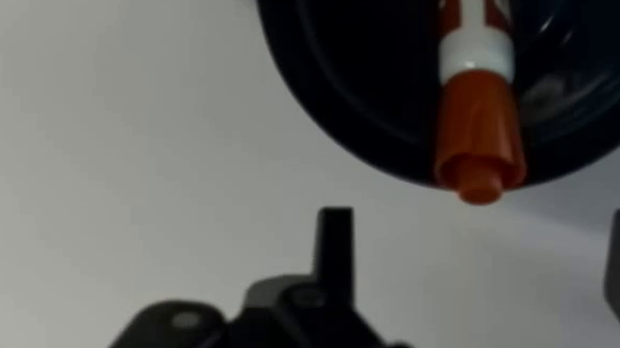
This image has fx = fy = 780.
(1) the depth at the red marker at (478, 47), in centimeters? Round it. Format: JSON
Solution: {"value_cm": 17}
(2) The spot at (444, 135) vs the spot at (38, 306): is the first one farther from the camera? Format: JSON
Solution: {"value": false}
(3) Tell me how far into the scene the spot at (277, 250) sits, measured from the camera. Measure in centimeters. Round it. Format: JSON
Solution: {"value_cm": 28}
(4) I'd like the distance from the camera to the spot at (108, 305). Measure in centimeters. Round it. Format: JSON
Solution: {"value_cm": 29}
(5) Along the viewing direction, how far away is the spot at (511, 185), in centimeters? Round it. Format: JSON
Solution: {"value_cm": 16}
(6) What's the as-the-crow-flies distance from the red marker at (478, 47) to the spot at (277, 250), in centimeters? Round it. Format: JSON
Solution: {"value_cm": 13}
(7) Can you measure the spot at (164, 157) to the spot at (38, 306), in centimeters? Round it. Format: JSON
Solution: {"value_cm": 8}
(8) The spot at (217, 249) — depth, in centimeters? Round it. Format: JSON
Solution: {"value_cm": 28}
